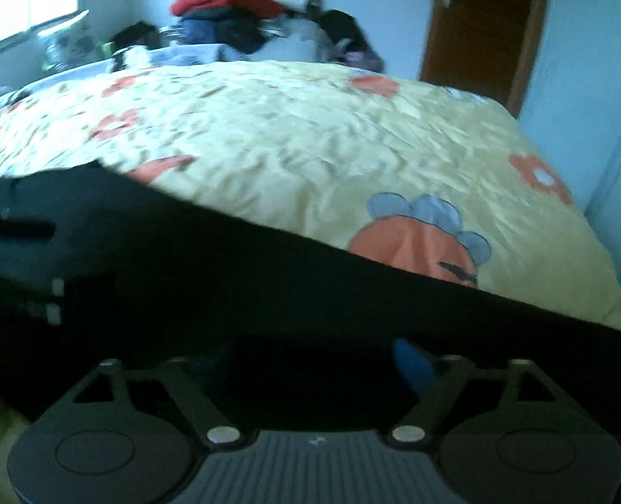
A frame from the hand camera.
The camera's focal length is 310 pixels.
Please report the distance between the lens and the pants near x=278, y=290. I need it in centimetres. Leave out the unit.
17.1
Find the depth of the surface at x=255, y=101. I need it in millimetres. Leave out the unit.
414
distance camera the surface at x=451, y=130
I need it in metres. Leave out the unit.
0.368
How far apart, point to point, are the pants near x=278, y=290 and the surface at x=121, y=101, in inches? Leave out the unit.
21.8
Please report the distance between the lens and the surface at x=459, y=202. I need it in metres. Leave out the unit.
0.251
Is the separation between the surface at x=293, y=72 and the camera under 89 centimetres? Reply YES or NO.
YES
